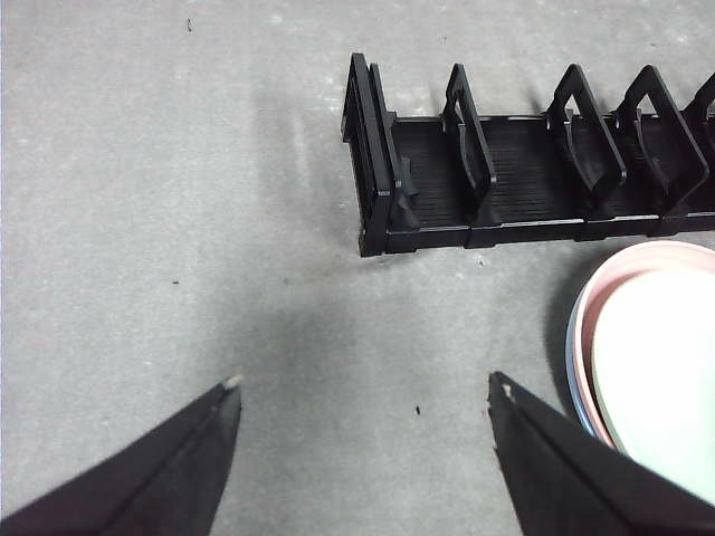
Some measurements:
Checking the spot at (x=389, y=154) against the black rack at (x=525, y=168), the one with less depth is the spot at (x=389, y=154).
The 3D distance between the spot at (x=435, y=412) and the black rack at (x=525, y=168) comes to 219 mm.
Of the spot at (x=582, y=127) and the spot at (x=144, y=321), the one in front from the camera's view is the spot at (x=144, y=321).
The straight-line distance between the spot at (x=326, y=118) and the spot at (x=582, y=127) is 214 mm.
